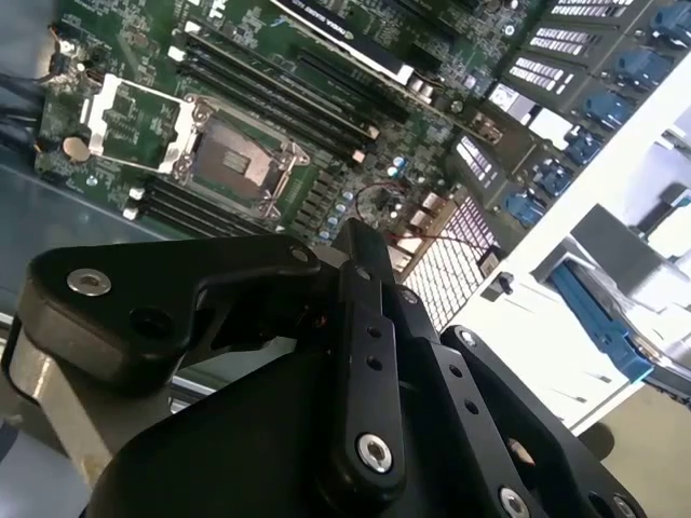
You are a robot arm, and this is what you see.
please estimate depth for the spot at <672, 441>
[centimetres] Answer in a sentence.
The image puts the spot at <672, 441> at a depth of 186.3 cm.

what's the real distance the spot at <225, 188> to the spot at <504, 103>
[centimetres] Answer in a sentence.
The straight-line distance between the spot at <225, 188> and the spot at <504, 103> is 22.2 cm.

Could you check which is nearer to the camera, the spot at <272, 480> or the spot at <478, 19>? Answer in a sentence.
For the spot at <272, 480> versus the spot at <478, 19>, closer to the camera is the spot at <272, 480>.

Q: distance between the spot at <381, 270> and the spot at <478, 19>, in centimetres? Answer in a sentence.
The distance of the spot at <381, 270> from the spot at <478, 19> is about 24.4 cm.

